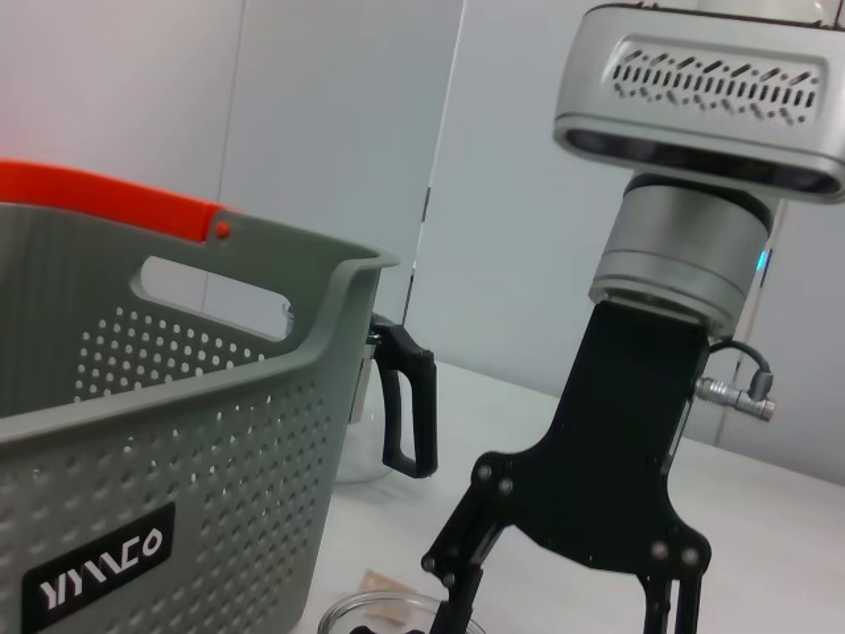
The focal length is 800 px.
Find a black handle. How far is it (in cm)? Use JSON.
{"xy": [398, 353], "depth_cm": 56.0}
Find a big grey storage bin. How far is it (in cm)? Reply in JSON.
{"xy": [148, 412], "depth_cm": 24.3}
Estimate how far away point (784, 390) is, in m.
0.83
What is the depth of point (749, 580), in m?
0.56
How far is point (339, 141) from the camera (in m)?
0.78
